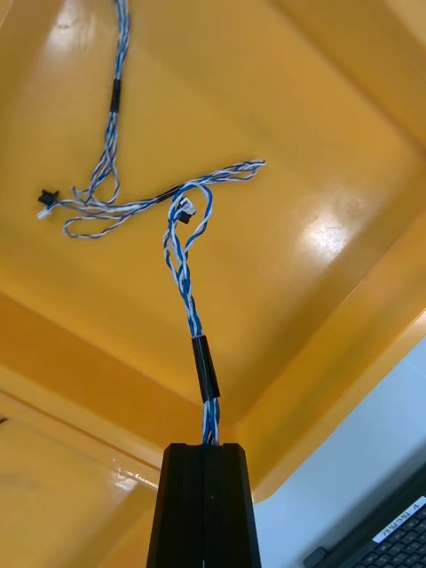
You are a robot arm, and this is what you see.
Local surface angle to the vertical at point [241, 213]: 89°
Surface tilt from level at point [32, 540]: 0°
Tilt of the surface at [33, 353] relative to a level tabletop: 86°
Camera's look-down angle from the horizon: 70°
